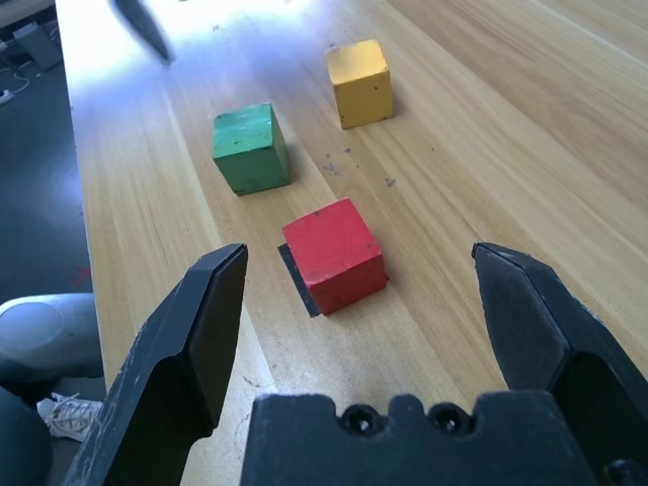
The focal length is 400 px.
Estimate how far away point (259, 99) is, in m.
0.345
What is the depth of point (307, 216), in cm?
21.8
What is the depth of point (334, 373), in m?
0.210
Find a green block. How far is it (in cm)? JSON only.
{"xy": [250, 152], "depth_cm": 25.8}
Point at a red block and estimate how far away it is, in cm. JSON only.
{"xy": [336, 252], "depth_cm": 20.3}
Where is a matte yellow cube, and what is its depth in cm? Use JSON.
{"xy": [358, 71], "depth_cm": 27.2}
